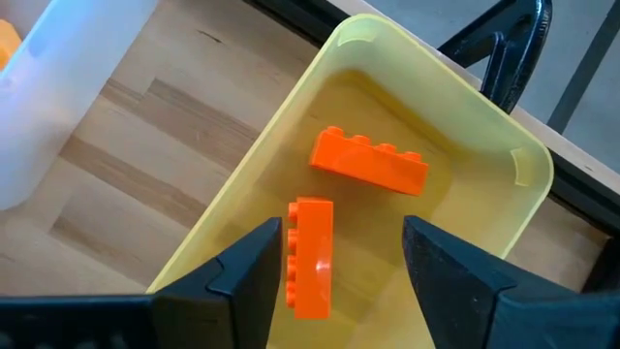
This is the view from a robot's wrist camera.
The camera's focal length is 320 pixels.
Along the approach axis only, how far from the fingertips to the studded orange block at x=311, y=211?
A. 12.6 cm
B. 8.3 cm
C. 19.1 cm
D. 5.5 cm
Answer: D
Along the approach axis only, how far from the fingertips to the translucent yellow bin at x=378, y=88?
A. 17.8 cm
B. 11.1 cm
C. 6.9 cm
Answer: B
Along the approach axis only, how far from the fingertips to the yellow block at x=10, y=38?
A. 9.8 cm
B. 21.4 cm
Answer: A
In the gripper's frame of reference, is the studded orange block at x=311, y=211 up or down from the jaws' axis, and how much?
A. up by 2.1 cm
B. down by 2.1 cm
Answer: B
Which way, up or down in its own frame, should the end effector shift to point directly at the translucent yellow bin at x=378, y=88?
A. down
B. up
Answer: B
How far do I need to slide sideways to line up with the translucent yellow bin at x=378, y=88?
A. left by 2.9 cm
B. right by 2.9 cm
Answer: B
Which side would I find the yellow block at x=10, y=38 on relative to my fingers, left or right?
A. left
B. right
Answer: A
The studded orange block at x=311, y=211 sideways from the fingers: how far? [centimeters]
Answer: left by 1.3 cm
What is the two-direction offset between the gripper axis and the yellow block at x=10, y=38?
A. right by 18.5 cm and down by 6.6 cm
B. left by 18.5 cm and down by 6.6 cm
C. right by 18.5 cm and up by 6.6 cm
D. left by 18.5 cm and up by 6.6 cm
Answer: D
